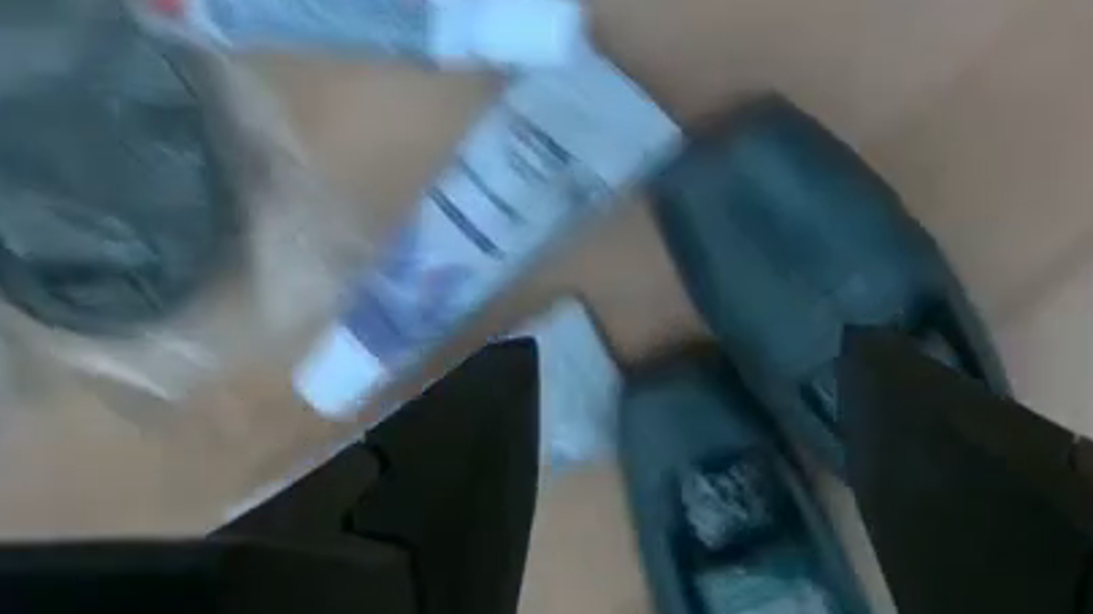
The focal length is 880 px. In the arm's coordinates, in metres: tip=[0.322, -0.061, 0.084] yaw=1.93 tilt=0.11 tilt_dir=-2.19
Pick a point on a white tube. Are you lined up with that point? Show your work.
White tube: pixel (574, 136)
Where the gripper would land: (677, 233)
Gap right in the image ≈ -0.021 m
Gap up in the image ≈ 0.014 m
Image right, in the arm's axes = (cos(yaw), sin(yaw)) = (cos(1.93), sin(1.93)) = (-0.352, 0.936)
Image up, in the arm's axes = (-sin(yaw), cos(yaw)) = (-0.936, -0.352)
Move = gap right × image right + gap up × image up = -0.021 × (-0.352, 0.936) + 0.014 × (-0.936, -0.352) = (-0.006, -0.025) m
Target = tip + move = (0.322, -0.061) + (-0.006, -0.025) = (0.316, -0.086) m
Length of the move = √((-0.006)² + (-0.025)²) = 0.026 m
Lined up (within 0.02 m)? 0.026 ≥ 0.02, so no
